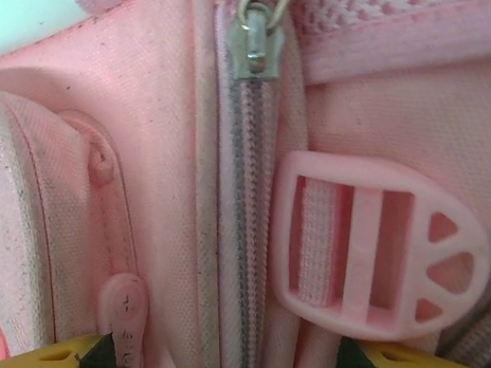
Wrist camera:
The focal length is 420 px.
Vertical direction of the long zip near (242, 196) from the metal puller near (258, 17) in the frame: down
Vertical direction of the pink plastic buckle near (377, 255) from the long zip near (242, 196) in the frame: down
To place the pink plastic buckle near (377, 255) at the long zip near (242, 196), the robot would have to move it horizontally to the left in the image.
direction to move the pink plastic buckle near (377, 255) to reach the metal puller near (258, 17), left or right: left
